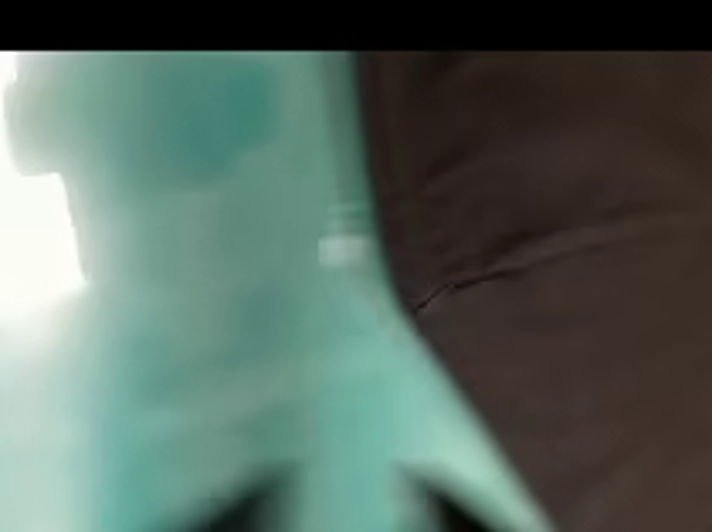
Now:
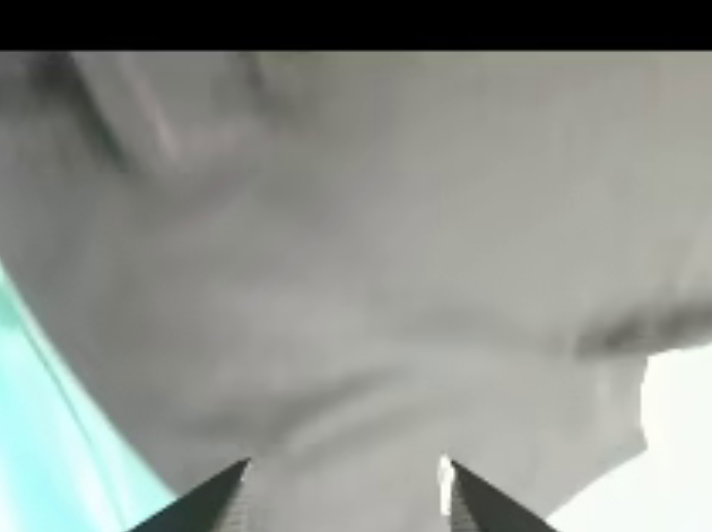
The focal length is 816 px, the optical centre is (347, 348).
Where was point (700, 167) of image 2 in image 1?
out of view
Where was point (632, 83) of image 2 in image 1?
out of view
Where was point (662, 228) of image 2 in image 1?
out of view
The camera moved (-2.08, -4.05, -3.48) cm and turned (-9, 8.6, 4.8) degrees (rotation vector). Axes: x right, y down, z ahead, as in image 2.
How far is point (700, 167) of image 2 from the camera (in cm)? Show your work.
Same point in image 1: out of view, so can't triangulate
Estimated depth ≈ 34.7 cm
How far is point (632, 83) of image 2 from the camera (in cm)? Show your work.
Same point in image 1: out of view, so can't triangulate
Estimated depth ≈ 29.8 cm
